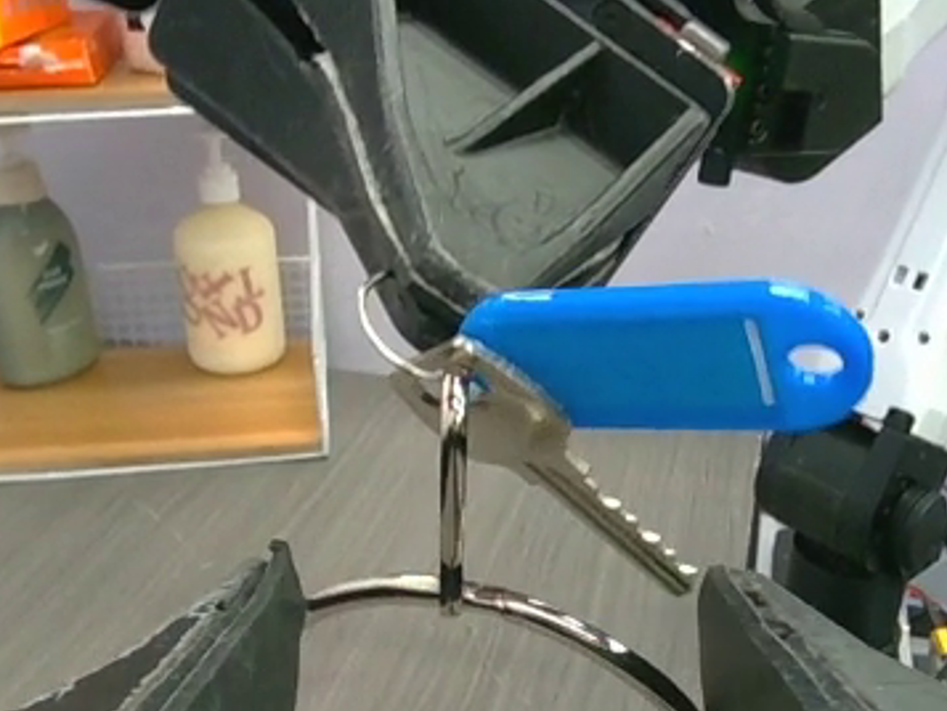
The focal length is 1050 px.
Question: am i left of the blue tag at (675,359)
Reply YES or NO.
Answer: YES.

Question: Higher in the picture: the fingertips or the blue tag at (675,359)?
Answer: The blue tag at (675,359).

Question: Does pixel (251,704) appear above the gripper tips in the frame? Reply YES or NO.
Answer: NO.

